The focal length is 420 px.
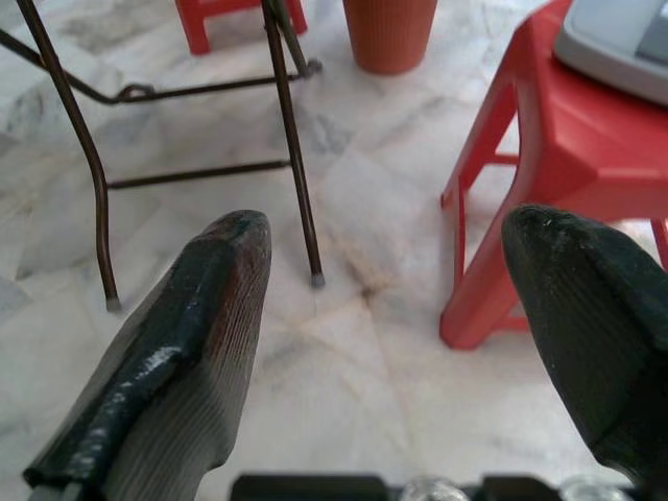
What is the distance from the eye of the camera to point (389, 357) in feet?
2.546

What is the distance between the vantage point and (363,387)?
0.751 meters

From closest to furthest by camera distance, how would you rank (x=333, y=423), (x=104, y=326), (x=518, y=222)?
1. (x=518, y=222)
2. (x=333, y=423)
3. (x=104, y=326)

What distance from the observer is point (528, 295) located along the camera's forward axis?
0.295ft

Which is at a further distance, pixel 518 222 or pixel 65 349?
pixel 65 349

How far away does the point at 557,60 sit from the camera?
1.411 feet

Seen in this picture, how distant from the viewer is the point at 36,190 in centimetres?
102.6

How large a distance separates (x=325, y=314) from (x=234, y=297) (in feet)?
2.506

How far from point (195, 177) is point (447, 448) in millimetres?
750

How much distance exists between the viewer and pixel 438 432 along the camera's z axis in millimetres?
704

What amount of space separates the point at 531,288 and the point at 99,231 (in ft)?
2.869

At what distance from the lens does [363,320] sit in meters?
0.813

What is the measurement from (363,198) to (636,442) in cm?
88.5

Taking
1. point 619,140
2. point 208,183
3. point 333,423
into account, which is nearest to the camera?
point 619,140

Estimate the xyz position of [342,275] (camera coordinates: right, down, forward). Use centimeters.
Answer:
(2.3, 6.3, 86.0)

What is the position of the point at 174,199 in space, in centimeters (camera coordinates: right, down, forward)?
(-35.5, -9.9, 96.3)

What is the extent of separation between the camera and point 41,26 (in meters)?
0.668

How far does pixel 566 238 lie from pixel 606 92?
1.368ft

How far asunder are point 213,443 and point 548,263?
0.068 m

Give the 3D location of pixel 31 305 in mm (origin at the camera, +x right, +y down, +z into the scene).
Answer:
(-619, 128, 879)

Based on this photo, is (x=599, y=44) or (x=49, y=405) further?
(x=49, y=405)

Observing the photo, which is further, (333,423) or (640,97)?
(333,423)

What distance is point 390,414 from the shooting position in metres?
0.724
